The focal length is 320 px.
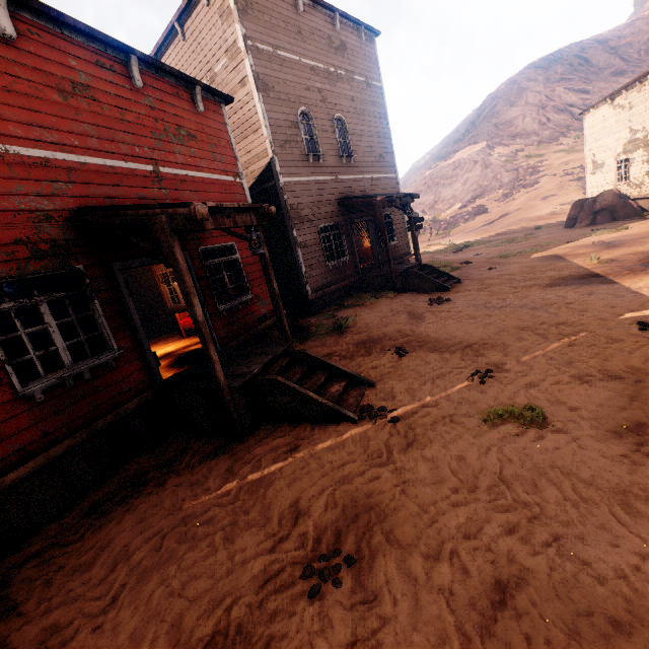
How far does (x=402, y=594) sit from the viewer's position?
2553mm

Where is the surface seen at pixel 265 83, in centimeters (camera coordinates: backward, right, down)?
(-1038, -190, -771)

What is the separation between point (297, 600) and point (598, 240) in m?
17.8

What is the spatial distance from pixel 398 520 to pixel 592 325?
228 inches

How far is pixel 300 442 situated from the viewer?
4.80 meters

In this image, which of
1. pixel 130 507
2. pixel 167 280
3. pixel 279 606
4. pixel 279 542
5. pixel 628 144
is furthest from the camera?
pixel 167 280

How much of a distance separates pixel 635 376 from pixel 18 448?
820cm

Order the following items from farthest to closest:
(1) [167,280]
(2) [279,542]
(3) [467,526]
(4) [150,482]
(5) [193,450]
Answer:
(1) [167,280] > (5) [193,450] > (4) [150,482] > (2) [279,542] > (3) [467,526]

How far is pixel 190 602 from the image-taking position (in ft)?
9.51

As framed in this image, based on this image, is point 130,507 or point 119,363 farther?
point 119,363

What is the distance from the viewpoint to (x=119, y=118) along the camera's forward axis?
601 cm

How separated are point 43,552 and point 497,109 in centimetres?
7426

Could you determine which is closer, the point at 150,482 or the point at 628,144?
the point at 150,482

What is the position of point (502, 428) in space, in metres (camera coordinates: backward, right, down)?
(-4.04, 2.21, 1.29)

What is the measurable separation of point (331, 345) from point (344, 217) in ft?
23.3

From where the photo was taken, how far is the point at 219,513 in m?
3.82

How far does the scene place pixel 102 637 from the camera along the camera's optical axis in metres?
2.79

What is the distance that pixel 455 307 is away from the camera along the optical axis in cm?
960

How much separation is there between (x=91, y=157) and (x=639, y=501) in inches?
329

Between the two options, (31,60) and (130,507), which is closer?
(130,507)

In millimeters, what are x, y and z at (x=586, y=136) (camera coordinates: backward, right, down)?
(-23219, 18756, -13460)

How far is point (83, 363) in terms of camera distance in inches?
195

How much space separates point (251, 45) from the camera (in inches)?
395
